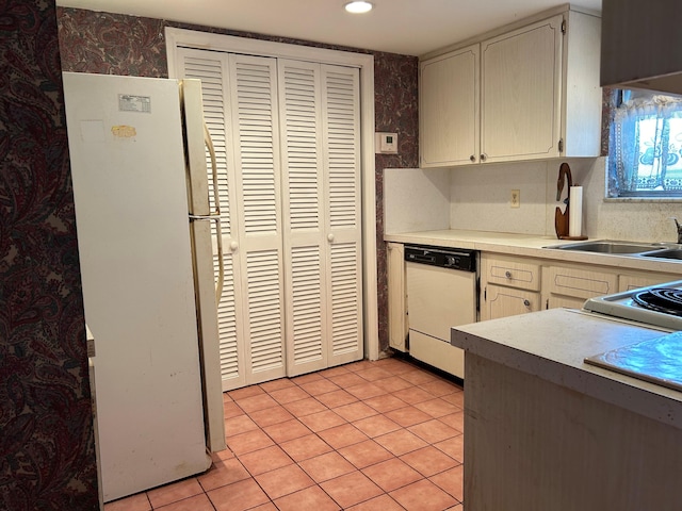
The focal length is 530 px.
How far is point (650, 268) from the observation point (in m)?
2.22

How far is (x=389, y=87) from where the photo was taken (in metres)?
3.68

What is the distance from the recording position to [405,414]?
2936 millimetres

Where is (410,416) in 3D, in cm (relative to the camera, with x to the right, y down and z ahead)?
(38, 89, 291)

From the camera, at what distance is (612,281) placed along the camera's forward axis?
2391 mm

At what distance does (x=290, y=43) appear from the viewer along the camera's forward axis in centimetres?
327

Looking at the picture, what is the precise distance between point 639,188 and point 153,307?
8.50ft

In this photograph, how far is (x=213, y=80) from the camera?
3.05m

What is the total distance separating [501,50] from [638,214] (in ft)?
4.02

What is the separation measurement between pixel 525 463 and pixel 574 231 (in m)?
2.08

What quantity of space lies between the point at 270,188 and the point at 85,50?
4.02 feet

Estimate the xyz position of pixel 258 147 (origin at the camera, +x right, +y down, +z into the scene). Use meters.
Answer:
(-0.51, -0.66, 3.23)

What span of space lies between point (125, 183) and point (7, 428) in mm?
1276

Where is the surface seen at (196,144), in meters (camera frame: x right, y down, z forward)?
(-0.61, -0.47, 2.25)

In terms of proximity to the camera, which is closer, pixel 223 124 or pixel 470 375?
pixel 470 375

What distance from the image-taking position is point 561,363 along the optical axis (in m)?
1.11

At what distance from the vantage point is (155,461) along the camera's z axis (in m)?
2.24

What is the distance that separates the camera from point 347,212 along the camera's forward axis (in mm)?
3623

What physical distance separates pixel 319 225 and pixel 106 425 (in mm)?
1830

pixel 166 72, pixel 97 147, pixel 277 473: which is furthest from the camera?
pixel 166 72

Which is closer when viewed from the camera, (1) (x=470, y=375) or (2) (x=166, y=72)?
(1) (x=470, y=375)

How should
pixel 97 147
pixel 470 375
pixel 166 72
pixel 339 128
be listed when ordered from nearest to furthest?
pixel 470 375, pixel 97 147, pixel 166 72, pixel 339 128

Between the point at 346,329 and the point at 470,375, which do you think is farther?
the point at 346,329
